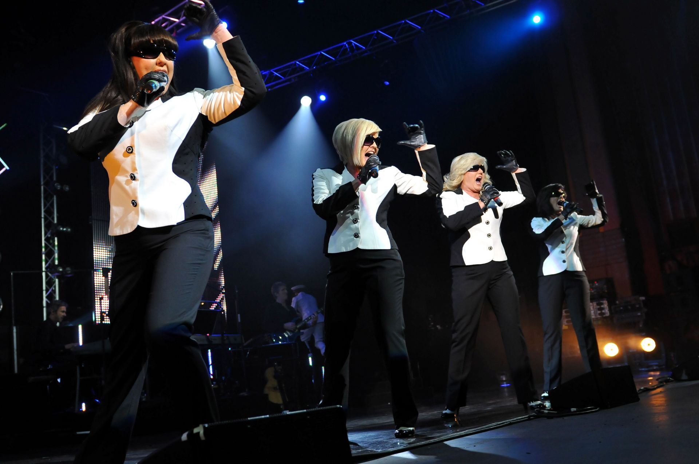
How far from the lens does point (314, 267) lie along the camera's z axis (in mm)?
12016

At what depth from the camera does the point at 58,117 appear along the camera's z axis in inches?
461

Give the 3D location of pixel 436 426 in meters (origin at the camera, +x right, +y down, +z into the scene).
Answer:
(0.58, 1.30, 4.10)

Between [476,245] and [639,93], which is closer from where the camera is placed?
[476,245]

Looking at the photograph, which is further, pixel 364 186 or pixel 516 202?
pixel 516 202

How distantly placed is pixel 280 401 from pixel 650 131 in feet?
26.0

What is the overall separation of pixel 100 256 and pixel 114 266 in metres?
9.72

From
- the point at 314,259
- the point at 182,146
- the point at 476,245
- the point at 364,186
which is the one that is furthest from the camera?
the point at 314,259

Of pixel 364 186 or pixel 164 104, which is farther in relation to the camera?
pixel 364 186

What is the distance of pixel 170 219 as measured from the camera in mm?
2205

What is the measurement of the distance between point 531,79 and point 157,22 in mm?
6583

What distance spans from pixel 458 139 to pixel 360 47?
2.45 meters

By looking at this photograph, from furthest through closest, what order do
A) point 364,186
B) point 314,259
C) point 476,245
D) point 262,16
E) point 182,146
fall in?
1. point 314,259
2. point 262,16
3. point 476,245
4. point 364,186
5. point 182,146

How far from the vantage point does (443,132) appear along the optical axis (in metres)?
11.4

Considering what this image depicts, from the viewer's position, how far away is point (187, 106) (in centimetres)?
238

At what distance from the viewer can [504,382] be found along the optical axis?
9461 mm

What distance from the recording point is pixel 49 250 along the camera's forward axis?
1138 cm

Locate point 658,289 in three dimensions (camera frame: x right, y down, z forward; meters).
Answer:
(5.22, 0.97, 10.33)

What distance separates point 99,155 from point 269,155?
9958 millimetres

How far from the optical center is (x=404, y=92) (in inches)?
448

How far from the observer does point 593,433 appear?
2951mm

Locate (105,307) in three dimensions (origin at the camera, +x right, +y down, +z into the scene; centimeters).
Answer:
(-417, 129, 1044)

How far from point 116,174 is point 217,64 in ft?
30.7
